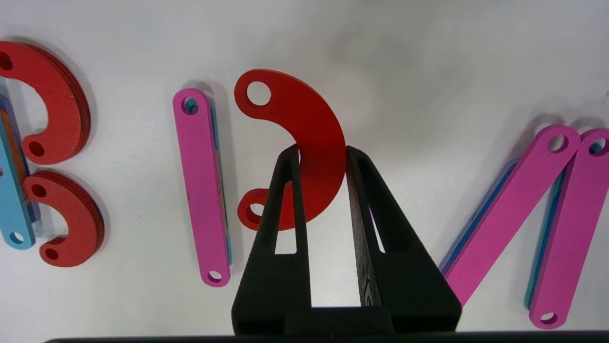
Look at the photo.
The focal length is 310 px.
With a horizontal ruler's zero at the left edge of the photo, which has the larger reading, the red curve or the pink strip? the red curve
If a cover slid in from the right edge of the image, would the red curve be hidden after or before the pink strip? before
